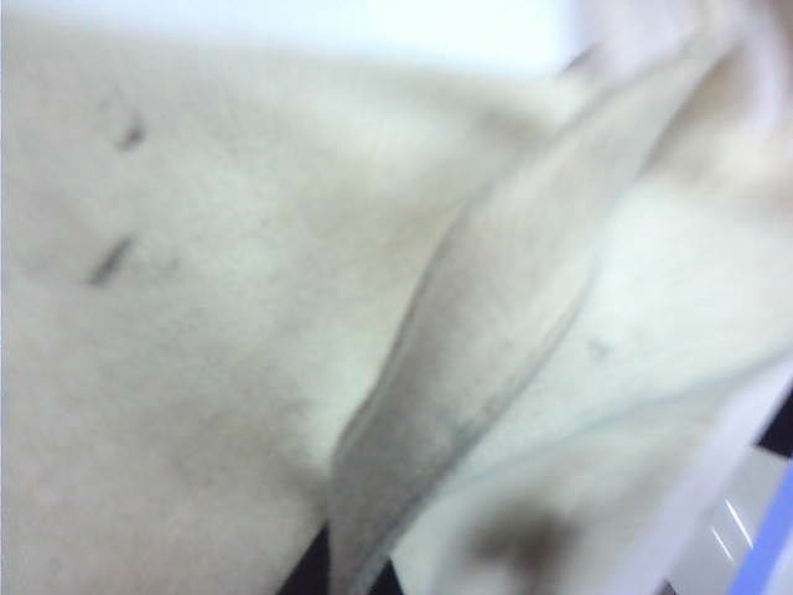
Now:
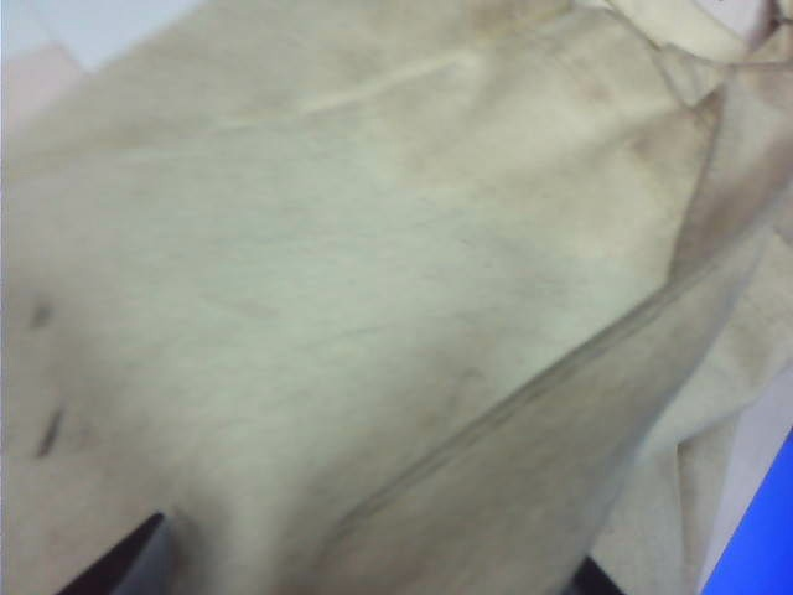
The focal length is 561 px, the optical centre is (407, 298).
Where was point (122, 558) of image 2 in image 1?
on the gripper
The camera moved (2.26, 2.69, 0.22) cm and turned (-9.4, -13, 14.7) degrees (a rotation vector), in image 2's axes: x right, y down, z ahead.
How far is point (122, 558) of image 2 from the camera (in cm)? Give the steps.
Same point in image 1: it moves with the camera, so can't triangulate
Estimated depth ≈ 8.2 cm
